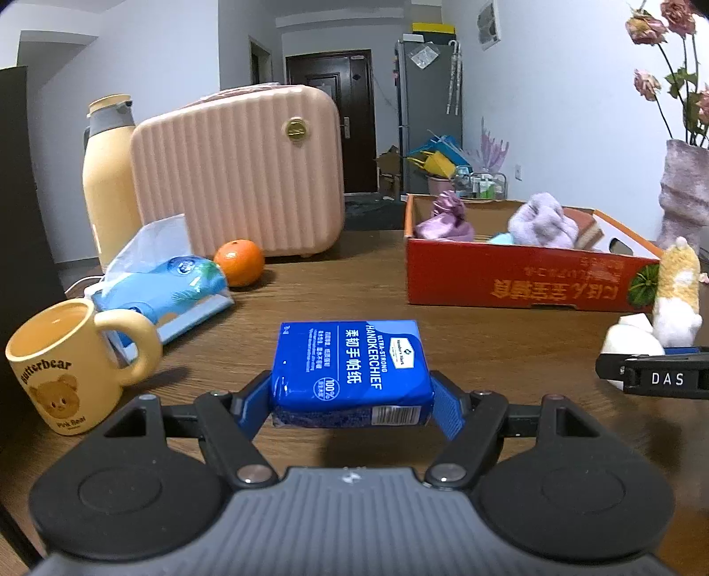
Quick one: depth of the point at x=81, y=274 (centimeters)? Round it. 262 centimeters
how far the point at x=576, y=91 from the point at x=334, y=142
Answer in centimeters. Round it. 125 centimeters
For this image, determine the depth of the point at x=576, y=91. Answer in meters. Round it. 0.93 meters
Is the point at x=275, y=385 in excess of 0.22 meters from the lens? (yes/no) No
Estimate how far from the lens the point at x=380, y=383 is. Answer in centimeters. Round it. 14 centimeters
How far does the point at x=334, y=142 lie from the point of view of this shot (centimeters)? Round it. 39 centimeters
